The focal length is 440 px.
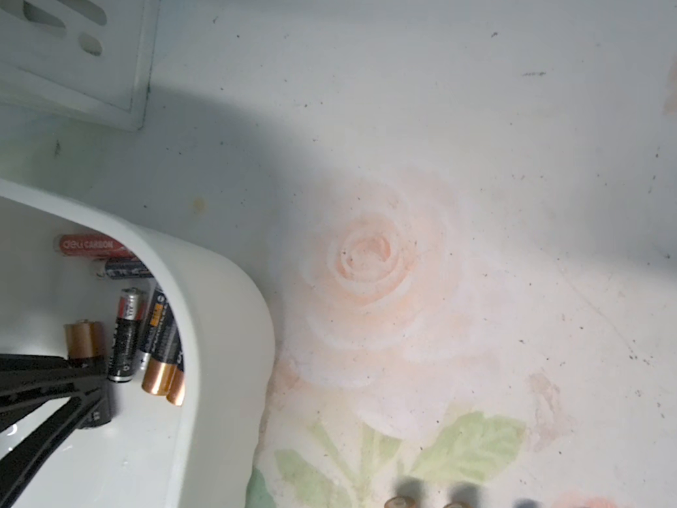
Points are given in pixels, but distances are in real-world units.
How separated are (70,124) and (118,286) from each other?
0.272 feet

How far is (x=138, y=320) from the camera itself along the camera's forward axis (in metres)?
0.246

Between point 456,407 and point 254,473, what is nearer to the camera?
point 456,407

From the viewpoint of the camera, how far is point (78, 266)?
26.6cm

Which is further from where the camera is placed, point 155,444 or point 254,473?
point 155,444

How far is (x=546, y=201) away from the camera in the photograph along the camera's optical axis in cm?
17.2

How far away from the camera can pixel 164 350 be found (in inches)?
9.15

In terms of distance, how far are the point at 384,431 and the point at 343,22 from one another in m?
0.174

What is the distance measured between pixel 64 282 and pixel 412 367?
0.187 metres

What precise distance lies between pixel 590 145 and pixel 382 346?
0.121 metres

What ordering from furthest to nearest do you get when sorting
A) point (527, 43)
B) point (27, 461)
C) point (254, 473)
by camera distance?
1. point (254, 473)
2. point (27, 461)
3. point (527, 43)

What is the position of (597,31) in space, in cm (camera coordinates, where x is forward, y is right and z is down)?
(16.6, 10.5, -8.5)

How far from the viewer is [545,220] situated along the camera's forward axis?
17.2 cm

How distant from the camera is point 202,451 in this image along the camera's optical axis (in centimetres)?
16.6

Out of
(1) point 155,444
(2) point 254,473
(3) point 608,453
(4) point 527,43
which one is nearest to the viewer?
(3) point 608,453

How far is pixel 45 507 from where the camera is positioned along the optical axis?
0.896ft

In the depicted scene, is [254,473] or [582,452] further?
[254,473]

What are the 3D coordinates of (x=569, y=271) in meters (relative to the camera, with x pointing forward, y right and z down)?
(0.167, 0.096, 0.007)

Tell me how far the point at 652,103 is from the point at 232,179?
0.190 m

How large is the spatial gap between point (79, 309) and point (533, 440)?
236 millimetres

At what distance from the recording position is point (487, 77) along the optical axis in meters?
0.185

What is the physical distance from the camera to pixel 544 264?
0.171 meters

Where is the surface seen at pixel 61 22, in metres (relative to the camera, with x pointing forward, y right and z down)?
(0.219, -0.104, -0.084)
